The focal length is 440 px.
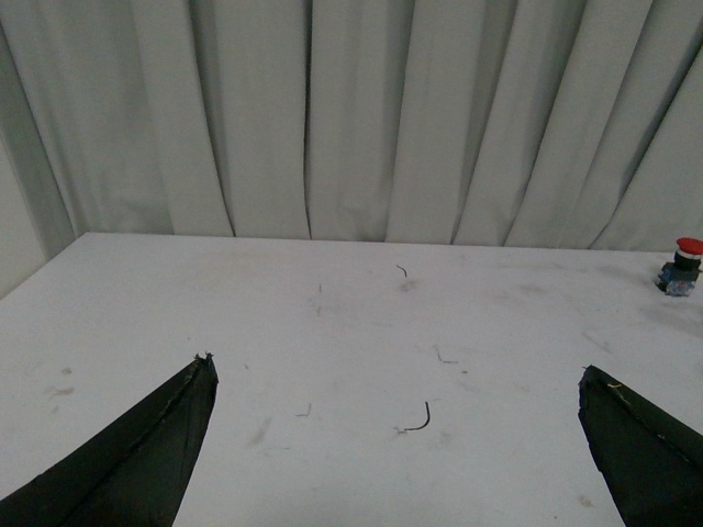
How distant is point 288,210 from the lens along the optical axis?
672 mm

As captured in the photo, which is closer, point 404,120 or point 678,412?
point 678,412

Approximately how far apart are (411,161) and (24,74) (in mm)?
516

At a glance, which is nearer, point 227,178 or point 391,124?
point 391,124

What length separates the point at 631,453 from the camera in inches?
3.26

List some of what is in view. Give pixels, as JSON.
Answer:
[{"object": "small dark wire scrap", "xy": [426, 417]}]

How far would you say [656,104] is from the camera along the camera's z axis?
0.56 metres

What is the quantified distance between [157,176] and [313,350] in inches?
14.86

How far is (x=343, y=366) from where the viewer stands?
46.8 centimetres

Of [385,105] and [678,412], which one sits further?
[385,105]

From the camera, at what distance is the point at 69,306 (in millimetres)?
542

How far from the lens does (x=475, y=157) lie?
61.6cm

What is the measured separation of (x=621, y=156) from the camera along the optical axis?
60.5cm

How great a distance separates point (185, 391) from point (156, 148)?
0.63m

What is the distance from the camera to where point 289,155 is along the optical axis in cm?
61.0

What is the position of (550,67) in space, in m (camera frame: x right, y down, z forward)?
(0.253, -0.257, 0.551)

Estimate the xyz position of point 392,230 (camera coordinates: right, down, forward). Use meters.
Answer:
(0.065, -0.063, 0.693)

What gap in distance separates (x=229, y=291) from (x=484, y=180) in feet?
1.29
